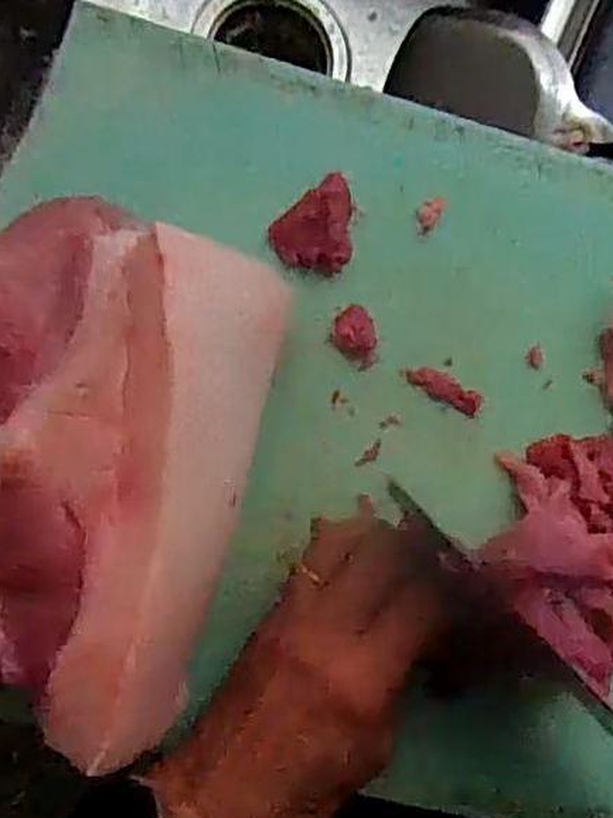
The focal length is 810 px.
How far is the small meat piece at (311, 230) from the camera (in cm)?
35.0
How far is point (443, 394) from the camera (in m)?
0.360
